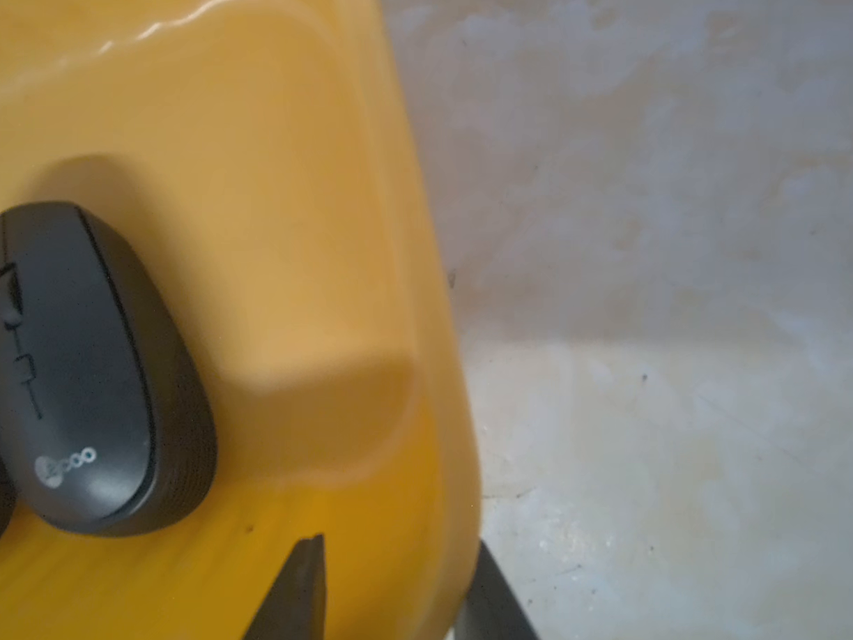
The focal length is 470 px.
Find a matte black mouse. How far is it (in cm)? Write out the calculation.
Pixel: (89, 385)
Edge pixels: (23, 205), (142, 532)
Span in pixels = sqrt((142 - 23)**2 + (532 - 205)**2) = 348 px
True span ~ 9.2 cm
Depth = focal length * true span / span in pixels = 470 * 9.2 / 348 = 12.4 cm
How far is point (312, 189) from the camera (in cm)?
13.6
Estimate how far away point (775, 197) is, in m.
0.118
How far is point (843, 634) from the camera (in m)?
0.131
